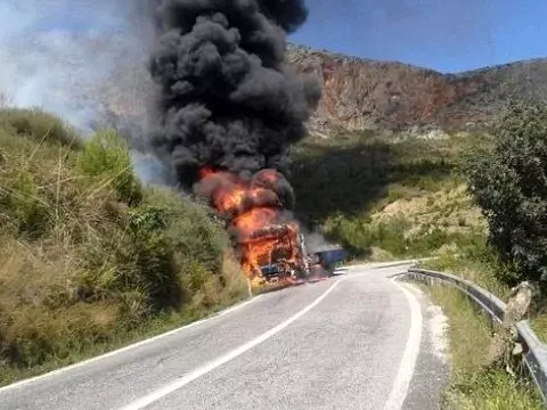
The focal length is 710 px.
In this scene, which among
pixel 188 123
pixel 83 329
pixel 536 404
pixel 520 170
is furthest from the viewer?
pixel 188 123

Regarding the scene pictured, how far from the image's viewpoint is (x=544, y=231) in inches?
509

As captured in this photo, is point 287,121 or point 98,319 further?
point 287,121

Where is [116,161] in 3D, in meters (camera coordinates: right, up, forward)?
(-3.47, 0.97, 15.69)

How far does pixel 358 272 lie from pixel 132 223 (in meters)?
25.0

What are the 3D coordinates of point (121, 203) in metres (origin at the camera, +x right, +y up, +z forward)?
(-3.33, 0.04, 15.53)

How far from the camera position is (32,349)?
965cm

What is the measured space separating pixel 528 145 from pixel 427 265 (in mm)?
15965

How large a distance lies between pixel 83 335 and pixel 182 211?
8998mm

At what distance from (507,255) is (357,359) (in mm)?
7167

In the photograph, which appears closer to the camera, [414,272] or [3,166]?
[3,166]

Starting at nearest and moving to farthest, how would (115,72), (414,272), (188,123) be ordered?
1. (414,272)
2. (188,123)
3. (115,72)

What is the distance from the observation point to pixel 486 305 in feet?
31.7

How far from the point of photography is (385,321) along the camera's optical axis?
11.7 m

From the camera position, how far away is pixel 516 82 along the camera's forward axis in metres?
14.0

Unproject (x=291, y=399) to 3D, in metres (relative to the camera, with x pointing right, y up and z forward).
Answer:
(0.15, -1.64, 5.96)

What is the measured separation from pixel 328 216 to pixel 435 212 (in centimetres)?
1173

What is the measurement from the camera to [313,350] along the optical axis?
28.6ft

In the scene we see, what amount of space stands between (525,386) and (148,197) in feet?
44.1

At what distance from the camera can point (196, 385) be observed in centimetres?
671

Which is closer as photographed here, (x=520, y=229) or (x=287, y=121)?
(x=520, y=229)

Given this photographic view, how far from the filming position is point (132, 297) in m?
13.1

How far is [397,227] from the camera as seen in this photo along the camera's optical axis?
230ft
